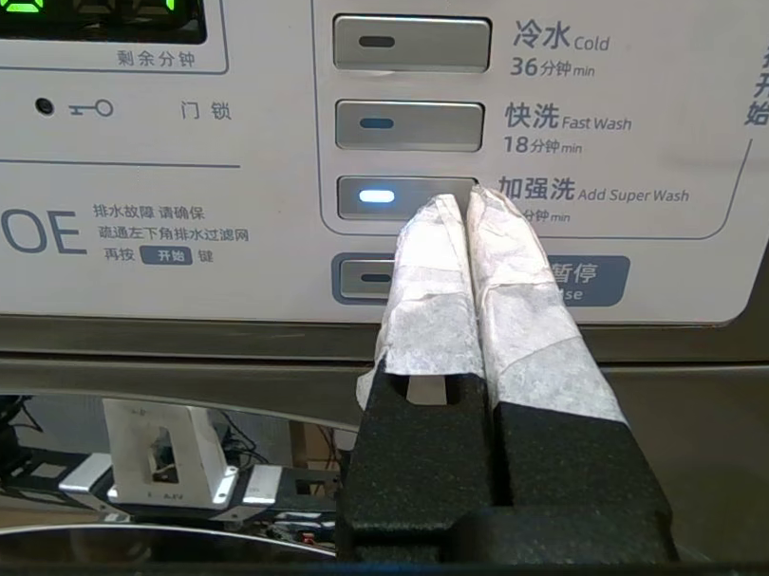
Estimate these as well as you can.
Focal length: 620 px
In camera coordinates, the lowest grey button near (384,43) has a depth of 0.12 metres.
Measured along its longest side, the lowest grey button near (384,43) is about 0.03 metres.
